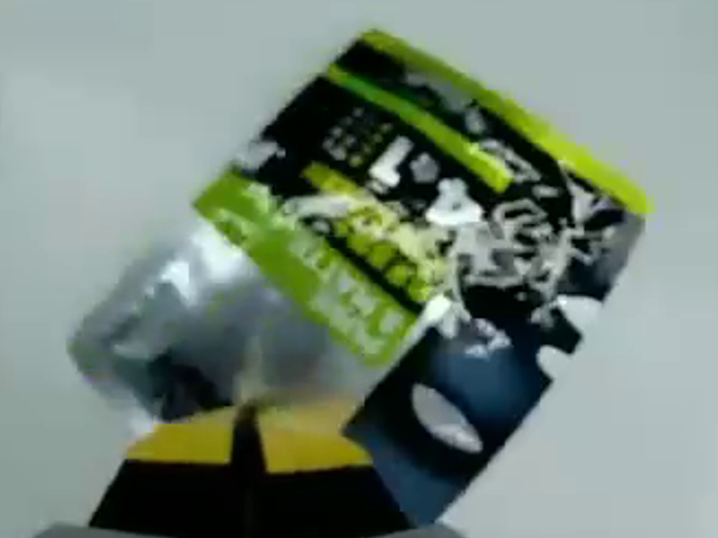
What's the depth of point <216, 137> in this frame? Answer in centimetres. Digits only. 16.5
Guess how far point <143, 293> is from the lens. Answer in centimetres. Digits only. 14.4
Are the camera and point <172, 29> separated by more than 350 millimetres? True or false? False.
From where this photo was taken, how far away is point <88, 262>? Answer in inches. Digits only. 5.8
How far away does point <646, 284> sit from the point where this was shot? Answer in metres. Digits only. 0.159
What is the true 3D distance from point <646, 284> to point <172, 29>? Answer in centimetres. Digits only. 23.3
